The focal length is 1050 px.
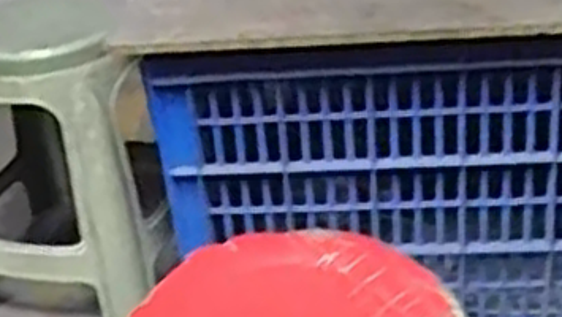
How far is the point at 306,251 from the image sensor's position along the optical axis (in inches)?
43.33

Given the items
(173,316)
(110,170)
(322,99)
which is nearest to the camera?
(173,316)

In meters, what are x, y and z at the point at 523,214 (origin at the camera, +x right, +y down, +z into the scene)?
(0.333, 0.077, 1.464)

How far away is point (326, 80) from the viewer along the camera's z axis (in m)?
1.374

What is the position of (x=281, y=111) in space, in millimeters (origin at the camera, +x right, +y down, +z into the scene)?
(0, -62, 1399)

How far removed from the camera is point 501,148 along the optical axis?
4.648ft

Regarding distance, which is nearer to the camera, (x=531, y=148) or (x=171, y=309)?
(x=171, y=309)

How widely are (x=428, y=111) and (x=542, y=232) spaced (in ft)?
0.818

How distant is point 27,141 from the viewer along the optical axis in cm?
181.5

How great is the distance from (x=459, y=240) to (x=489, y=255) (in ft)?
0.166

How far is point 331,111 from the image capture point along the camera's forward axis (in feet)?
4.577

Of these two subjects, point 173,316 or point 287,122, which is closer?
point 173,316

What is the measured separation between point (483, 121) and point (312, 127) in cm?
22.5

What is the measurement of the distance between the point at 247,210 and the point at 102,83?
0.934ft

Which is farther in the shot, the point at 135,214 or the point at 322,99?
the point at 135,214

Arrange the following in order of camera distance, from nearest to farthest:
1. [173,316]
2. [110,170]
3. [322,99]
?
[173,316]
[322,99]
[110,170]

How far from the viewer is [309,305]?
3.454 feet

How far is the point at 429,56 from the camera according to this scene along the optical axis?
133.4 centimetres

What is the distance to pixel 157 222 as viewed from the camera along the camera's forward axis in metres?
1.647

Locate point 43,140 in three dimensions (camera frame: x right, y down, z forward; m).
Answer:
(-0.415, -0.032, 1.823)

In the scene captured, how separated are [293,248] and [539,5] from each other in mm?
481

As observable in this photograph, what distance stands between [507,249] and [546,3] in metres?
0.360

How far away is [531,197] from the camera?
1452 mm
